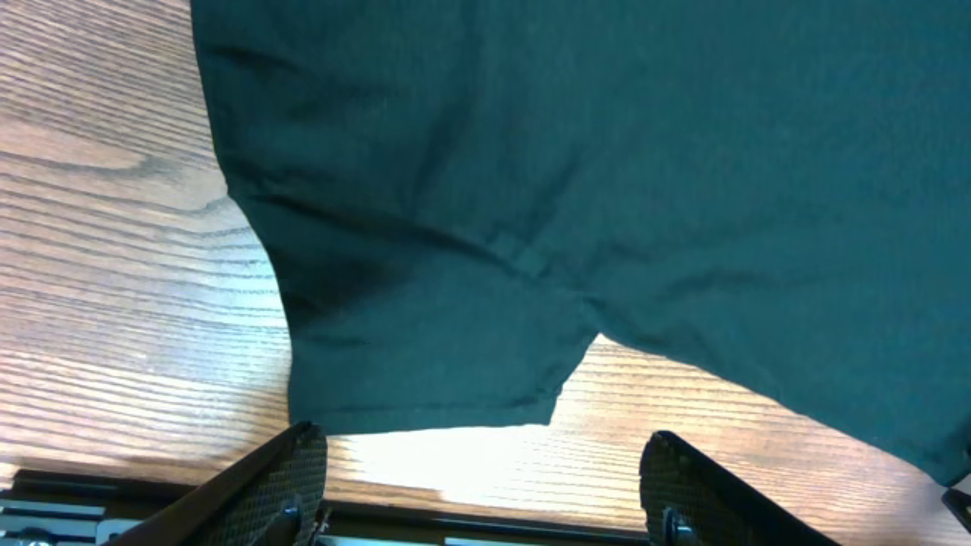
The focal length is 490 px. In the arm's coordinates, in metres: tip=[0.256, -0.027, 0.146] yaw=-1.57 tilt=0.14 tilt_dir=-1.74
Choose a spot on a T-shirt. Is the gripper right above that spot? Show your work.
T-shirt: pixel (534, 173)
Going straight down, the gripper lands at: (441, 192)
Gap right in the image ≈ 0.045 m
Gap up in the image ≈ 0.009 m
Image right, in the arm's axes = (cos(yaw), sin(yaw)) = (cos(-1.57), sin(-1.57)) = (0.001, -1.000)
Image up, in the arm's axes = (-sin(yaw), cos(yaw)) = (1.000, 0.001)
Move = gap right * image right + gap up * image up = 0.045 * (0.001, -1.000) + 0.009 * (1.000, 0.001) = (0.009, -0.045) m
Goal = tip + move = (0.256, -0.027) + (0.009, -0.045) = (0.265, -0.072) m
Length of the move = sqrt(0.009^2 + (-0.045)^2) = 0.046 m
Lined up (within 0.02 m)? 0.046 >= 0.02, so no
